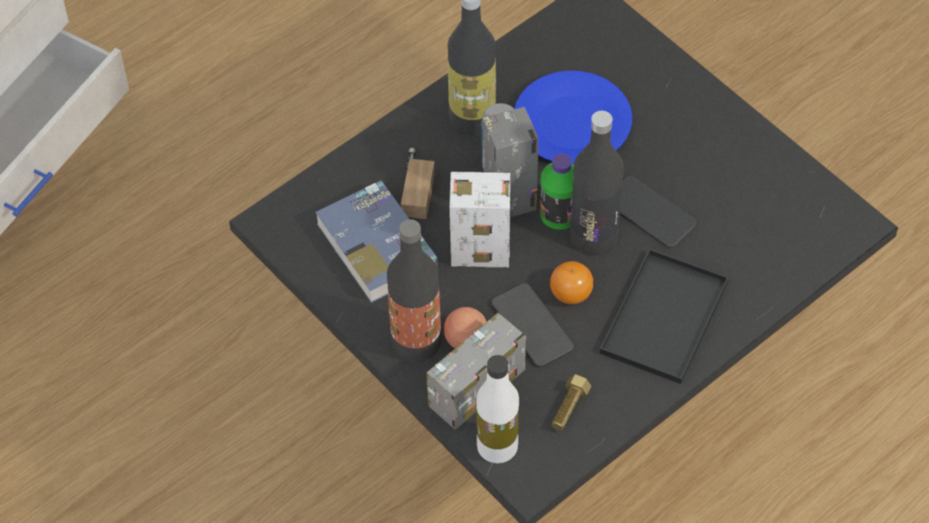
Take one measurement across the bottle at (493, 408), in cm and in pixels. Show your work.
Real size ≈ 5.8 cm
Endpoints: (477, 408), (517, 408)
Size in the image = 517 - 477 = 40 px
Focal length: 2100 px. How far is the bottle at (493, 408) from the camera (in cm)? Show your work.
Distance from the camera = focal length × real size / size in the image = 2100 × 5.8 / 40 = 304.5 cm
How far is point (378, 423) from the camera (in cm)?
385.7
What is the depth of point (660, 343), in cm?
322.6
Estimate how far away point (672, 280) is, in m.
3.29
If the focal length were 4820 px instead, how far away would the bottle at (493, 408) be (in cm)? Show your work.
Distance from the camera = focal length × real size / size in the image = 4820 × 5.8 / 40 = 698.9 cm
